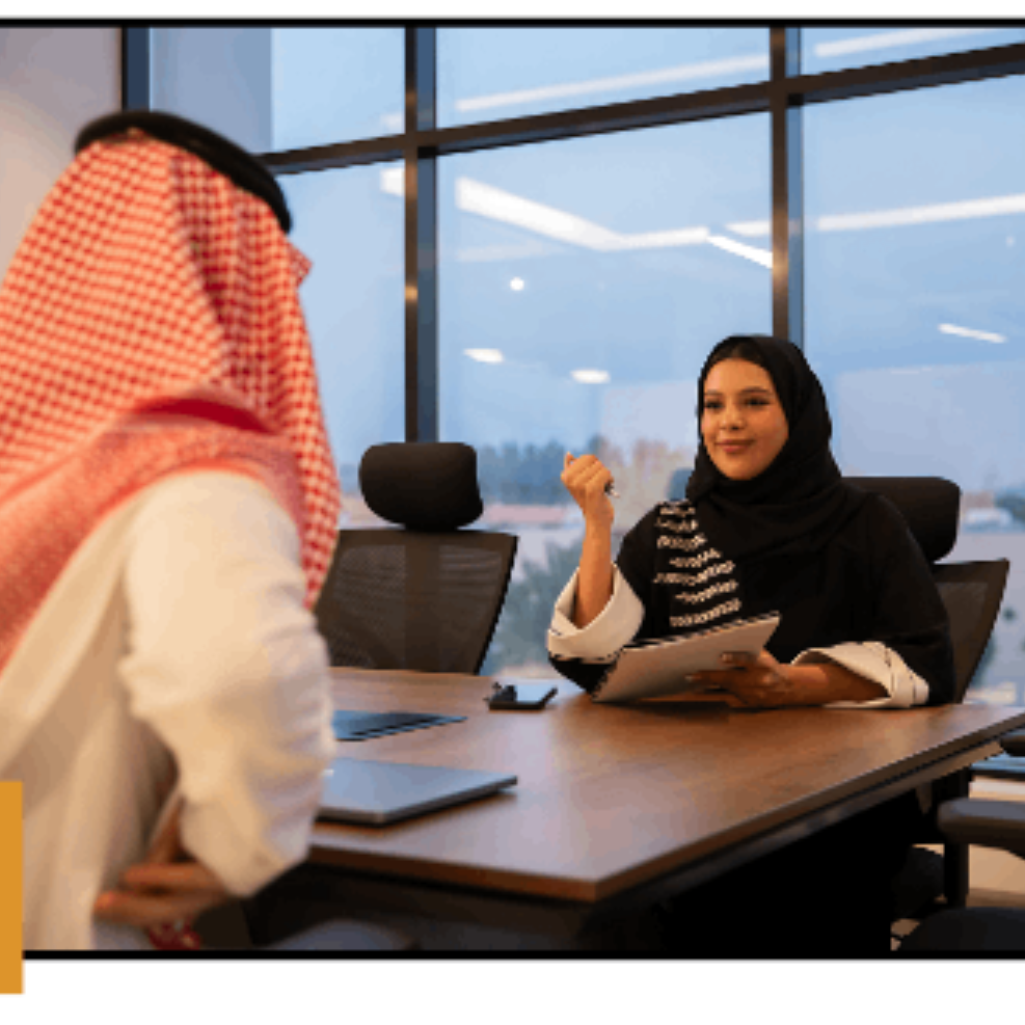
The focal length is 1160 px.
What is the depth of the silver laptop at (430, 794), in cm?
117.5
